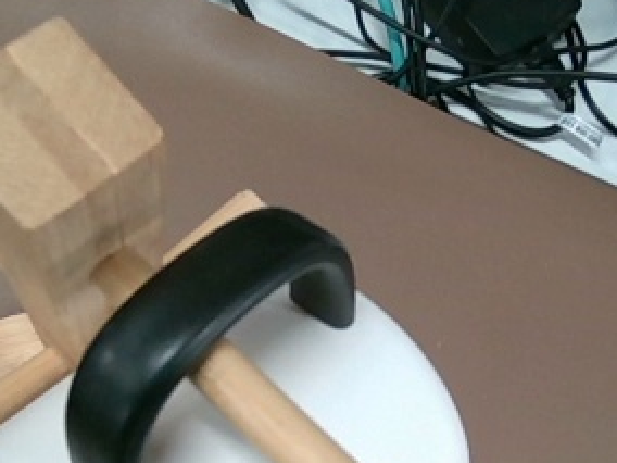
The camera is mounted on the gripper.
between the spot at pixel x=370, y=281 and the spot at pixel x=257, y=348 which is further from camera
The spot at pixel x=370, y=281.
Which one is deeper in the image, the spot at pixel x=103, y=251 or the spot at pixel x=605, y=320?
The spot at pixel x=605, y=320.
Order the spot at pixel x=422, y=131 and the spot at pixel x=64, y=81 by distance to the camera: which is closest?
The spot at pixel x=64, y=81.
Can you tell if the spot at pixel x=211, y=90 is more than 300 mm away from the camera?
Yep.
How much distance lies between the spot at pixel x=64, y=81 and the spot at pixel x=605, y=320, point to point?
446 mm.
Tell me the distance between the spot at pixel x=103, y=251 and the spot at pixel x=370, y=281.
357 mm.
